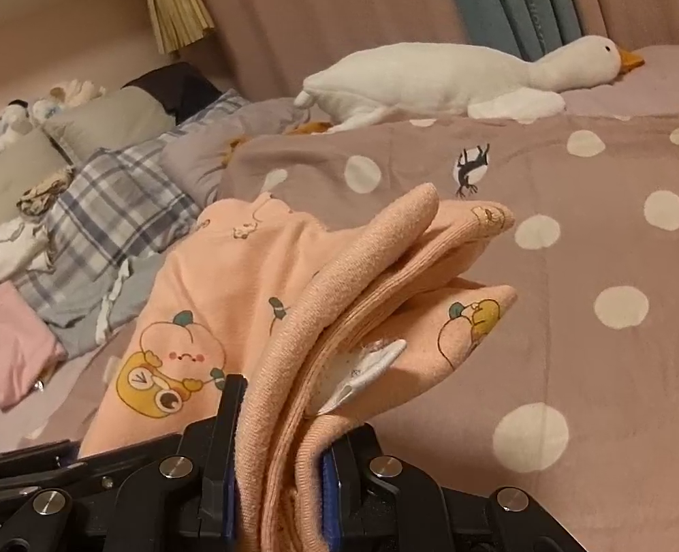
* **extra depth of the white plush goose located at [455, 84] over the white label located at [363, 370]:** 643 millimeters
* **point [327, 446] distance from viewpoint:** 93 millimeters
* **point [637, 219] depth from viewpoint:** 454 millimeters
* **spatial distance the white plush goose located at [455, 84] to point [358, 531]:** 826 millimeters
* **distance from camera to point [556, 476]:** 259 millimeters
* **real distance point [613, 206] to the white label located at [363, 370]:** 546 millimeters
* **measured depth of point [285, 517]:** 88 millimeters
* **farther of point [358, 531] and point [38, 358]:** point [38, 358]
